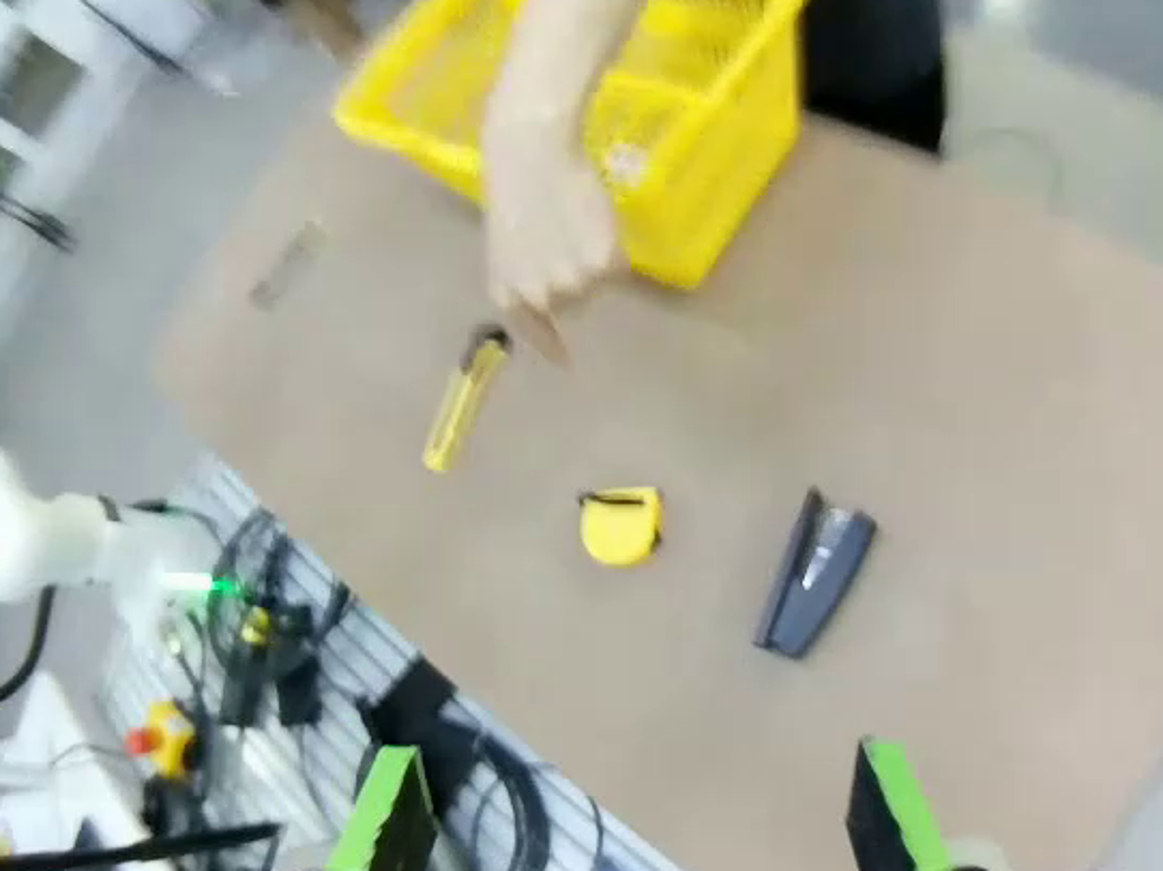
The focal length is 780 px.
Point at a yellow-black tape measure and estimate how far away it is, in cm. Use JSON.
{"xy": [619, 526], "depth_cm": 58.8}
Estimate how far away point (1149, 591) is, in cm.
46.1
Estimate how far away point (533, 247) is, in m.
0.40
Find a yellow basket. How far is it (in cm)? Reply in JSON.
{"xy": [634, 84], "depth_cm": 69.9}
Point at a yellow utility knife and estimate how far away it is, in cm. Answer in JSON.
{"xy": [464, 402], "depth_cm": 68.6}
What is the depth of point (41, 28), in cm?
241.9
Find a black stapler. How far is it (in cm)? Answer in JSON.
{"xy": [812, 571], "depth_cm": 52.8}
